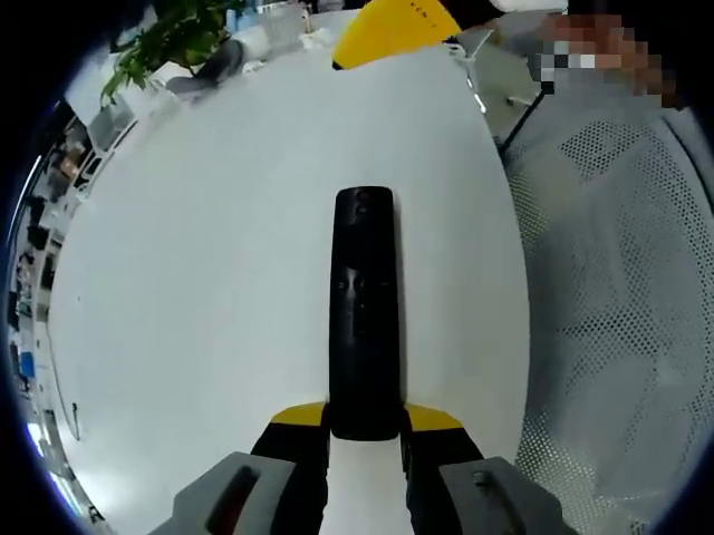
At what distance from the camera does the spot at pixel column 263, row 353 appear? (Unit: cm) 13.2 cm
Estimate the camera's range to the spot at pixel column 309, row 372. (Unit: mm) 129 mm
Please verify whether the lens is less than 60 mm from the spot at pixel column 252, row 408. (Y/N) N
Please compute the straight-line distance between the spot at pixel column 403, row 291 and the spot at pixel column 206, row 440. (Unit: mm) 181 mm
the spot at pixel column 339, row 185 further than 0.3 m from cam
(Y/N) N
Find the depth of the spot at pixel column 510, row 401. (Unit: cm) 11.8 cm
